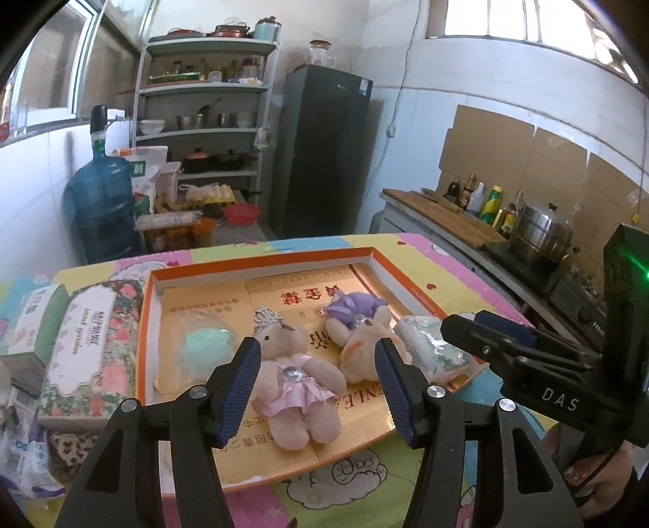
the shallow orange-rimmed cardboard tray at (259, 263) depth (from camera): 29.4 cm.
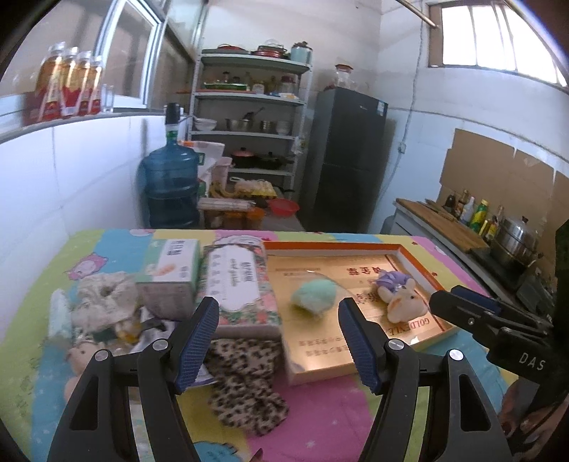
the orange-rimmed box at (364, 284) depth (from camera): 33.9 cm.
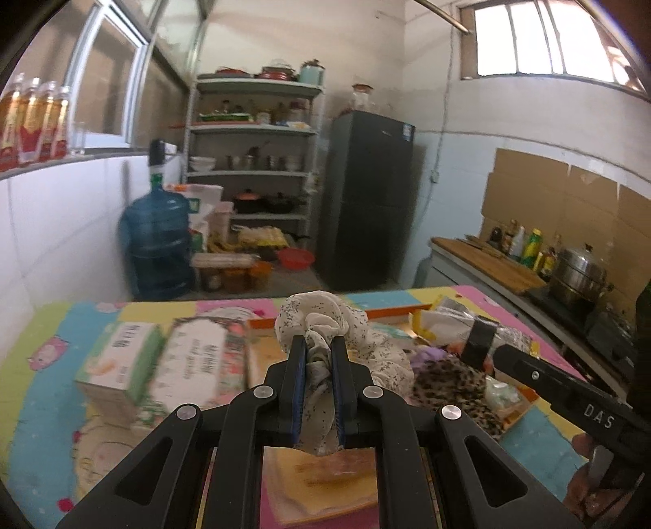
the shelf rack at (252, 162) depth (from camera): 178.1 cm.
